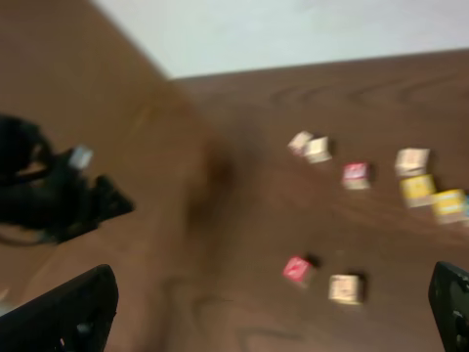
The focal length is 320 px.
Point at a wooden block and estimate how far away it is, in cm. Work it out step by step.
Position in the image: (355, 181)
Opposite edges: (343, 176), (368, 176)
Apparent size = 368 - 343 = 25 px
Real size ~ 3.8 cm
Depth = focal length * real size / apparent size = 320 * 3.8 / 25 = 48.6 cm
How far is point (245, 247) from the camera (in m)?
0.555
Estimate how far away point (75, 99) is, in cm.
89.3
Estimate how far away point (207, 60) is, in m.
0.902
